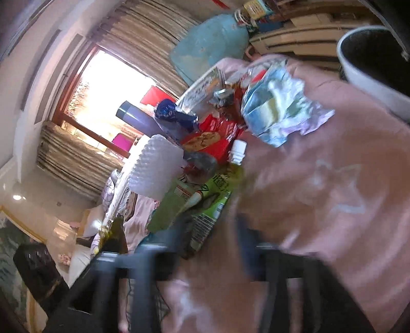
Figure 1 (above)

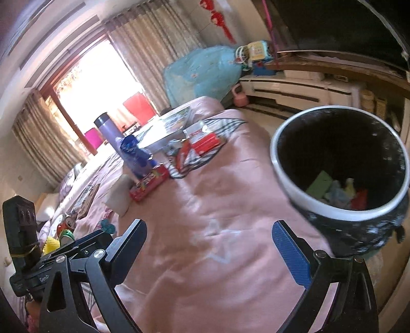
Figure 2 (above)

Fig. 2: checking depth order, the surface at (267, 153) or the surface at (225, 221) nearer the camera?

the surface at (225, 221)

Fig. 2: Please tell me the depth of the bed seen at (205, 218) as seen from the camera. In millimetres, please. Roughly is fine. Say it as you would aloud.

one hundred ninety-three millimetres

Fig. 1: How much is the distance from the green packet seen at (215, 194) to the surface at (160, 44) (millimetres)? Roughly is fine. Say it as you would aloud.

two thousand four hundred sixty-six millimetres

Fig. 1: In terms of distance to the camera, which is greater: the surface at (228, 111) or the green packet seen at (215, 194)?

the surface at (228, 111)

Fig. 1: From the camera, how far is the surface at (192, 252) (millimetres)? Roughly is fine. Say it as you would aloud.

one hundred seventy-eight millimetres

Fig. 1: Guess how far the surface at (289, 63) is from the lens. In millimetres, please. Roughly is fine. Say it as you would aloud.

one hundred eighty-eight millimetres

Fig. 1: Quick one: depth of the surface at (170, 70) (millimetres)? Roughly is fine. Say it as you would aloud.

one thousand eight hundred sixty-seven millimetres

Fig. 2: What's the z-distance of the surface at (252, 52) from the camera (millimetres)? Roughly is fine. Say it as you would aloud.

one thousand seventy-eight millimetres

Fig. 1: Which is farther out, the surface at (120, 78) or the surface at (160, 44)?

the surface at (120, 78)

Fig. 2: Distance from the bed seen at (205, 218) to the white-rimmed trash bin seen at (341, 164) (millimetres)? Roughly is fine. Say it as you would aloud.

two hundred fifty-six millimetres

